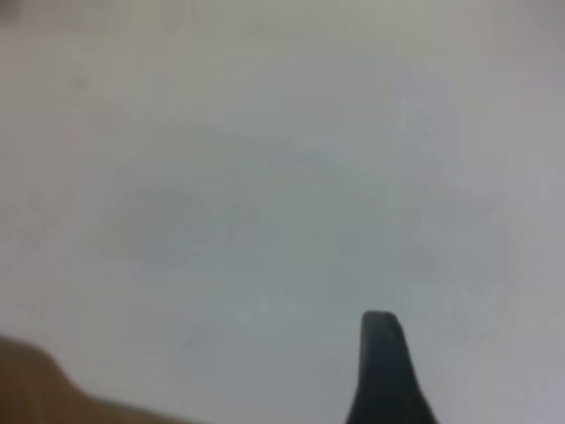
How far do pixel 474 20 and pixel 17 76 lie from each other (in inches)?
19.40

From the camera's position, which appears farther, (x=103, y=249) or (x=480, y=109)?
(x=480, y=109)

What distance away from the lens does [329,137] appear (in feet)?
1.726

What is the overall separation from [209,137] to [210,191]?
5.9 cm

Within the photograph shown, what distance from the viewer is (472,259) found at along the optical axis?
0.478 meters

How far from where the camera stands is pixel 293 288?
1.477 feet

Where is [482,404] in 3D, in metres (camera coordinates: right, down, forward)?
(0.158, 0.145, 0.418)

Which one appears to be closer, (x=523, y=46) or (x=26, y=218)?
(x=26, y=218)

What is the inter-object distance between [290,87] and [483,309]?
28.2 centimetres

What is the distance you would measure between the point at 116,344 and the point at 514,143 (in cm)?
41.8

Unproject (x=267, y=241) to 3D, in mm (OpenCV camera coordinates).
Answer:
(-9, 22, 469)

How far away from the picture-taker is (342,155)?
518 mm

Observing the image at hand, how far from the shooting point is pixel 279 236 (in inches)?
18.59

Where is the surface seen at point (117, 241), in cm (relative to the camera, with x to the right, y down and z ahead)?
(-13.5, 2.1, 45.7)

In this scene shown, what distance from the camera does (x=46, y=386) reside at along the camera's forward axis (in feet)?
1.308

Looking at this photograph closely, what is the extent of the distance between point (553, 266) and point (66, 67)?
0.493 metres

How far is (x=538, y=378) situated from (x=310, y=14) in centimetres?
42.7

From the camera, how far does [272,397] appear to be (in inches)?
16.03

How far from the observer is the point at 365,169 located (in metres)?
0.512

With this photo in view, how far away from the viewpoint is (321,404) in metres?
0.408

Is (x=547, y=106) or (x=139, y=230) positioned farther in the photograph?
(x=547, y=106)
